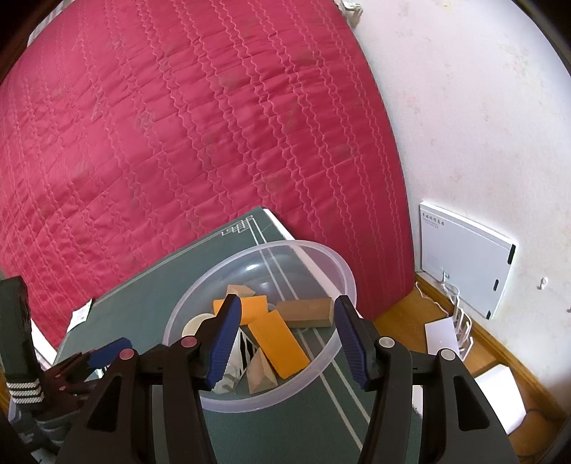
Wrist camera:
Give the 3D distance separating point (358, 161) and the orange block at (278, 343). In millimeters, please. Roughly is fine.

598mm.

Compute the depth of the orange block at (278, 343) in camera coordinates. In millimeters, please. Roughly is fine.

175mm.

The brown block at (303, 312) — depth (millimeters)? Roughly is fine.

209mm.

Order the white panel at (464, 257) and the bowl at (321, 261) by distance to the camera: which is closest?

The bowl.

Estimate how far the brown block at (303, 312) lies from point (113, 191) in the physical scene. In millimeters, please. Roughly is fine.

573mm.

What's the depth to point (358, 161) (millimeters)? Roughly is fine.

617mm.

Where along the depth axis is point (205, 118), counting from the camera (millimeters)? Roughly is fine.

459mm.

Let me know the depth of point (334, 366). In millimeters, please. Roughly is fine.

162mm.

